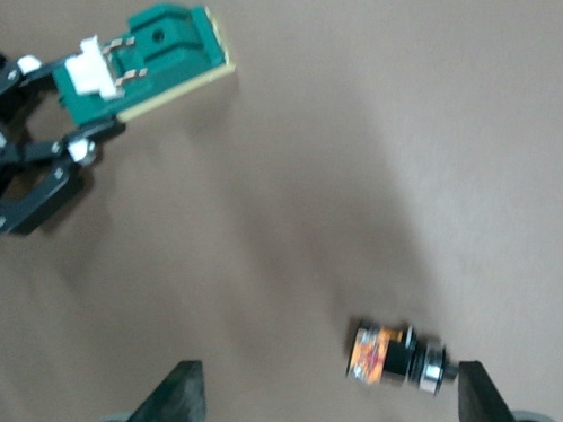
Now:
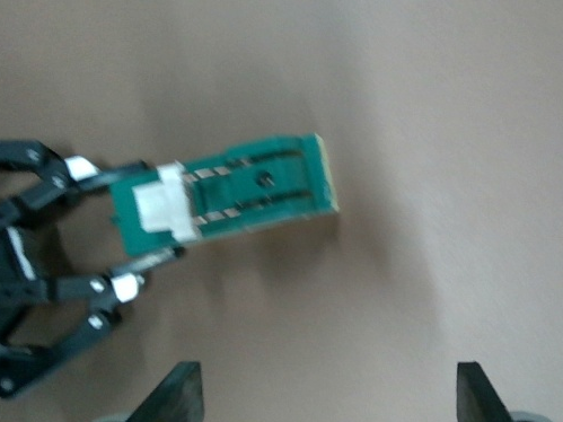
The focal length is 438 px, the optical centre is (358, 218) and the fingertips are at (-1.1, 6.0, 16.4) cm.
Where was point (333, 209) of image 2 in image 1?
[227, 63]
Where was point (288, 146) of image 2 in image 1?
[175, 10]
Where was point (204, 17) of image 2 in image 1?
out of view
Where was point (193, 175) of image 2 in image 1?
[109, 46]
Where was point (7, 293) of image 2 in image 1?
out of view
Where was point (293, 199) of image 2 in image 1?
[185, 48]
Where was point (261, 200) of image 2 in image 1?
[158, 52]
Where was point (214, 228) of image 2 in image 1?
[133, 87]
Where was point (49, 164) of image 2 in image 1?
[4, 65]
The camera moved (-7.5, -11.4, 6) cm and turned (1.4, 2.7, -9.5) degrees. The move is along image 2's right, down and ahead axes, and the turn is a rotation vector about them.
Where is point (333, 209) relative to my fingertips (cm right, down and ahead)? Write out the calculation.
In image 1: (227, 63)
Lens distortion: small
With the camera's turn undone = (227, 63) rotated by (-1.4, -2.7, 9.5) degrees = (232, 52)
Disparity in y = 52 − 209 = -157 px
Pixels from centre = 52 − 218 = -166 px
Depth = (focal length × move down − pixels from centre × move ahead) ÷ disparity = (438 × (-11.4) − (-166) × 6) ÷ (-157) = (-4993.2 − (-996)) ÷ (-157) = -3997.2 ÷ (-157) = 25.5 cm
Right of the camera = (x − centre x) × depth ÷ focal length = (333 − 358) × 25.5 ÷ 438 = -1.5 cm
Down from the camera = (y − centre y) × depth ÷ focal length = (209 − 218) × 25.5 ÷ 438 = -0.5 cm
Offset = (right, down, depth) − fingertips = (-1.5, -0.5, 25.5) − (-1.1, 6.0, 16.4) = (-0.4, -6.5, 9.1) cm
Between the fingers? no
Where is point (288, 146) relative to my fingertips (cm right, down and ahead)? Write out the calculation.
In image 1: (175, 10)
Lens distortion: small
With the camera's turn undone = (175, 10) rotated by (-1.4, -2.7, 9.5) degrees = (189, -10)
Disparity in y = -10 − 146 = -156 px
Pixels from centre = -10 − 218 = -228 px
Depth = (focal length × move down − pixels from centre × move ahead) ÷ disparity = (438 × (-11.4) − (-228) × 6) ÷ (-156) = (-4993.2 − (-1368)) ÷ (-156) = -3625.2 ÷ (-156) = 23.2 cm
Right of the camera = (x − centre x) × depth ÷ focal length = (288 − 358) × 23.2 ÷ 438 = -3.7 cm
Down from the camera = (y − centre y) × depth ÷ focal length = (146 − 218) × 23.2 ÷ 438 = -3.8 cm
Offset = (right, down, depth) − fingertips = (-3.7, -3.8, 23.2) − (-1.1, 6.0, 16.4) = (-2.6, -9.8, 6.8) cm
Between the fingers? no
